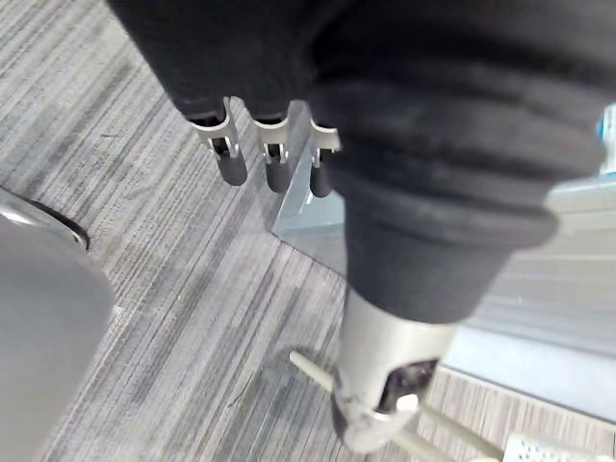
Q1. If you stretched a string from the spot at (234, 223) straight to the spot at (250, 168), how long would it be?
A1. 12.6 centimetres.

Q2. Is the spot at (216, 412) nearer than 37 centimetres to the camera or not? Reply YES or NO.
A2. NO.

Q3. nearer the camera? the spot at (386, 352) or the spot at (250, 168)
A3. The spot at (386, 352).

Q4. So how far away from us is the spot at (234, 223) in this picture?
A4. 61.8 centimetres.

